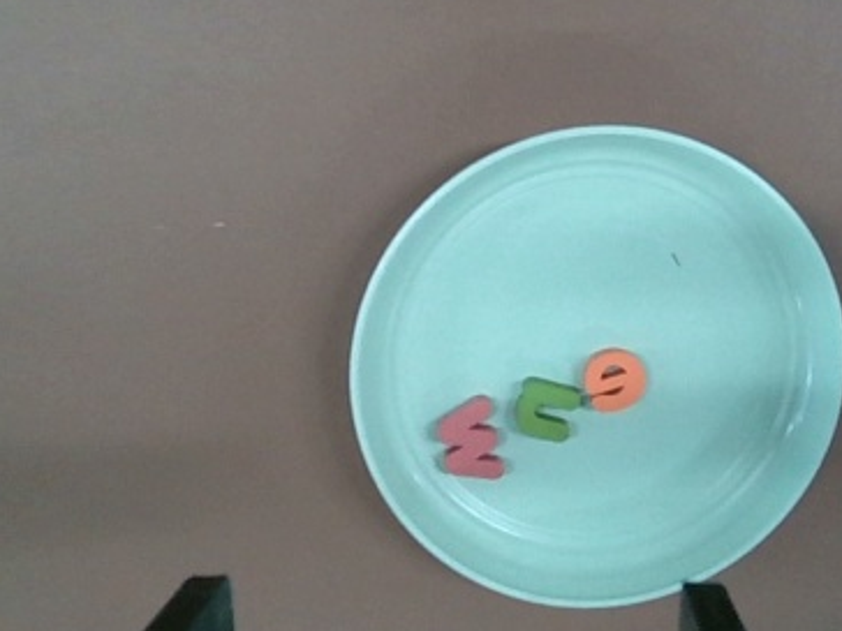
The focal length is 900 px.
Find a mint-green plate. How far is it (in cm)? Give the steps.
Position in the image: (586, 239)
Endpoints: (597, 128), (597, 604)
Apparent size = 604 - 128 = 476 px
Physical size: about 19.8 cm
Depth = focal length * physical size / apparent size = 900 * 19.8 / 476 = 37.4 cm
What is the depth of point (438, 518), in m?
0.369
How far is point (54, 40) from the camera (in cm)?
33.8
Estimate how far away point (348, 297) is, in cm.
36.5
